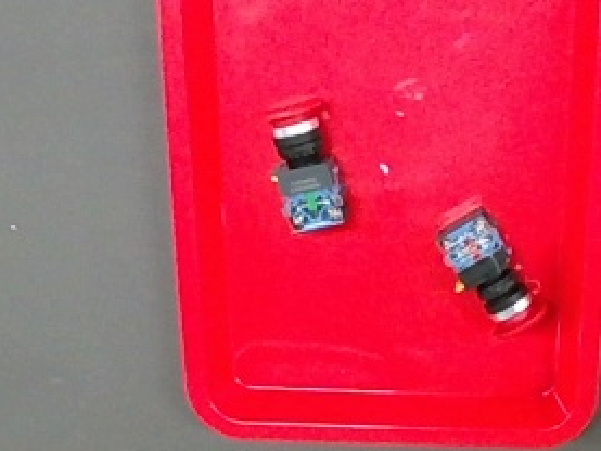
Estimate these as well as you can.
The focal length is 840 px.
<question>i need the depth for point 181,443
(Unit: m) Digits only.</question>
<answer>0.597</answer>
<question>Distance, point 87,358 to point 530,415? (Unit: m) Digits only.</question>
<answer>0.299</answer>
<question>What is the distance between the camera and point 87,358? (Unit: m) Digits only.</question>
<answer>0.594</answer>
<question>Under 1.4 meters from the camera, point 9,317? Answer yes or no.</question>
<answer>Yes</answer>
